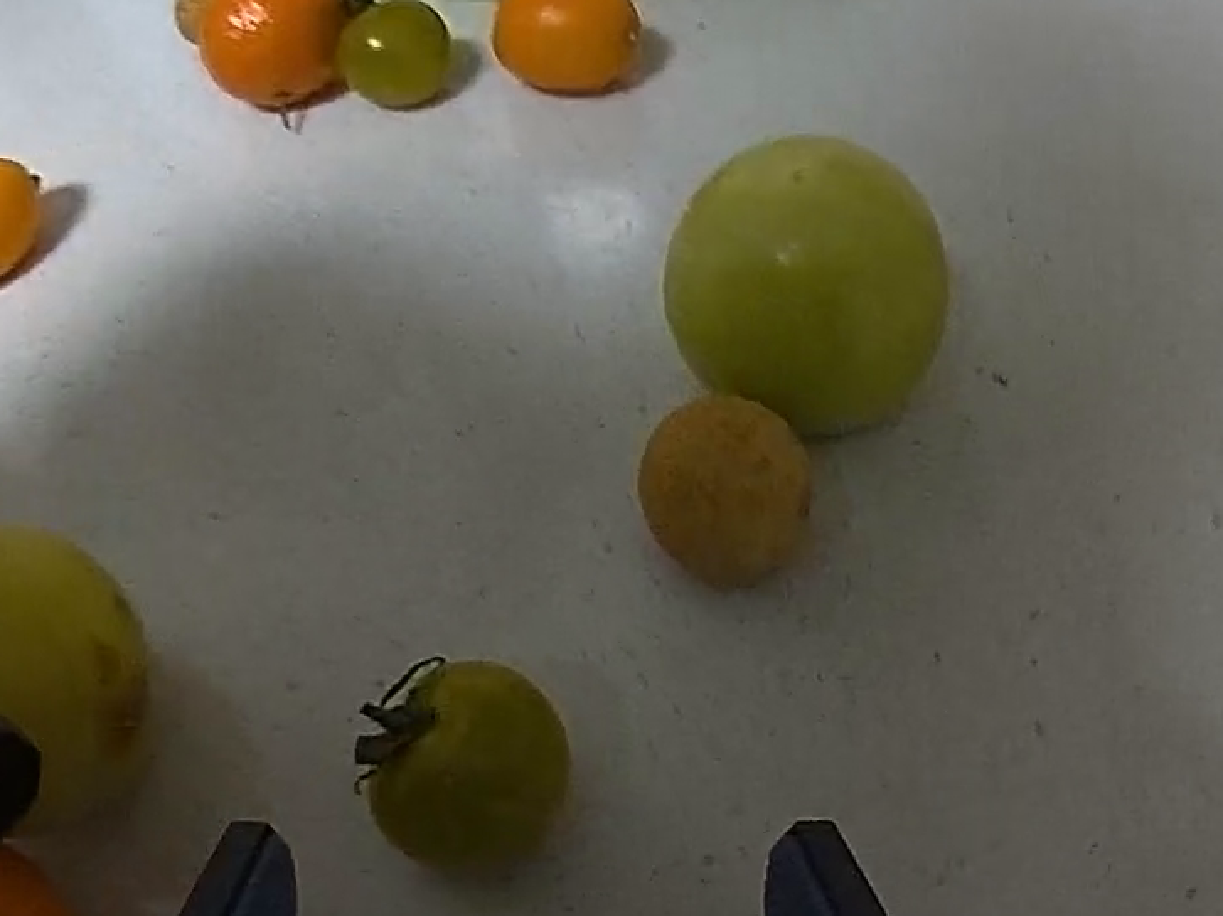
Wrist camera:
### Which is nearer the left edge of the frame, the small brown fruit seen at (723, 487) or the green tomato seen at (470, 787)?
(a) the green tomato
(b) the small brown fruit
a

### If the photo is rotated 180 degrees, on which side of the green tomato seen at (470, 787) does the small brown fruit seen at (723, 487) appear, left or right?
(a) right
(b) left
b

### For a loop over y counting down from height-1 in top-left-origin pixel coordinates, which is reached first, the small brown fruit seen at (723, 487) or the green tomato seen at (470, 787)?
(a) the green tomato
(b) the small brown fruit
a

